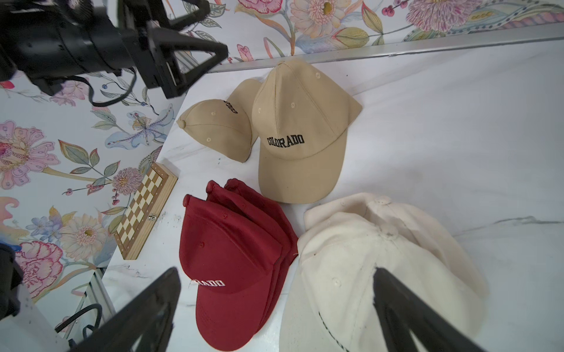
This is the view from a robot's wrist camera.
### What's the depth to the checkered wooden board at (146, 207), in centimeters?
55.0 centimeters

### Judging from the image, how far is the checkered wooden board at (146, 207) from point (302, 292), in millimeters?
490 millimeters

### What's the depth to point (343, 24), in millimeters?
383 millimeters

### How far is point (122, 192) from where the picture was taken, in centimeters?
66.7 centimeters

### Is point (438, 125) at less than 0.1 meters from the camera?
no

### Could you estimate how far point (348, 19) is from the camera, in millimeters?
374 millimeters

